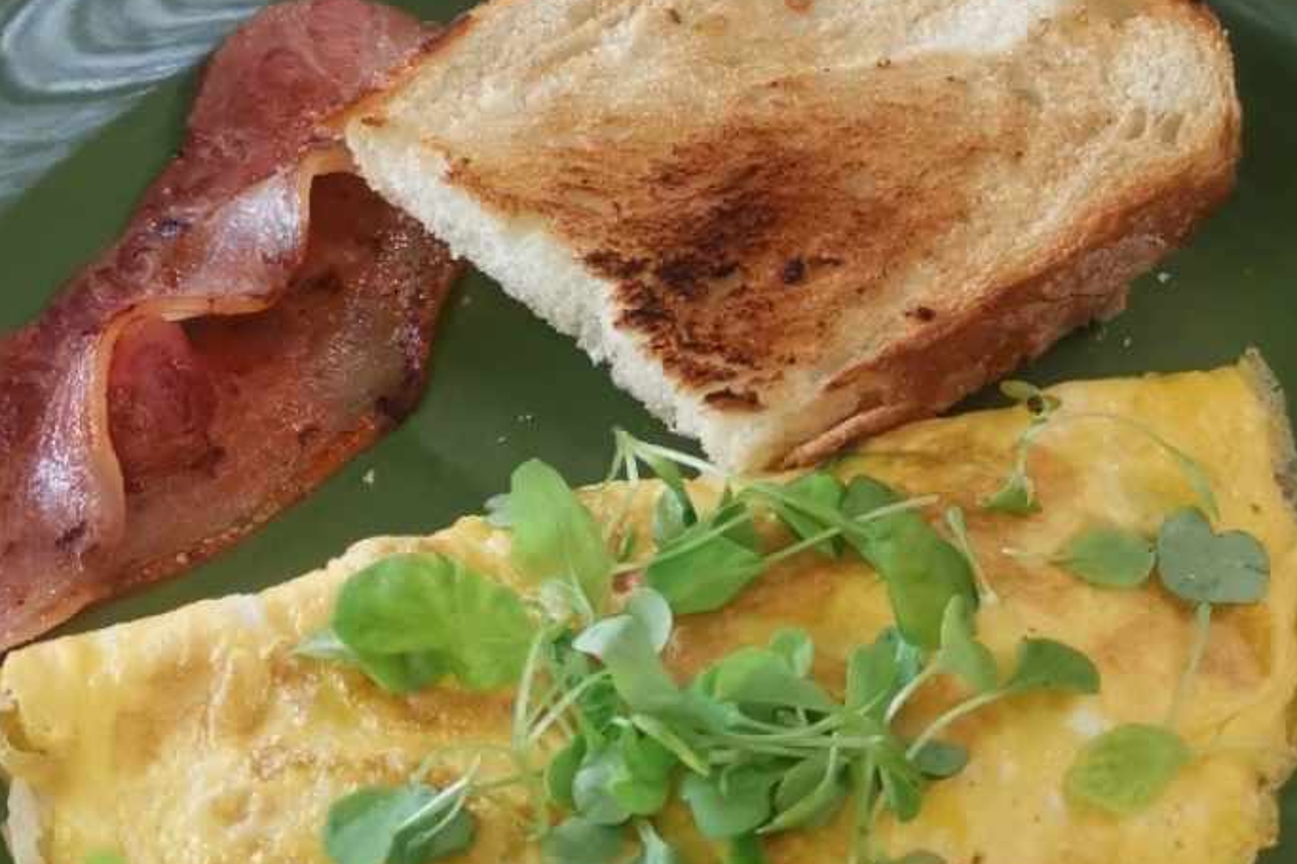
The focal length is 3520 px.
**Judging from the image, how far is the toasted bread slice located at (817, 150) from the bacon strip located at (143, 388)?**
4.4 in

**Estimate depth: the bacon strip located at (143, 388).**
21.2 in

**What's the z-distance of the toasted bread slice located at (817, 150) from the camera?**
21.8 in

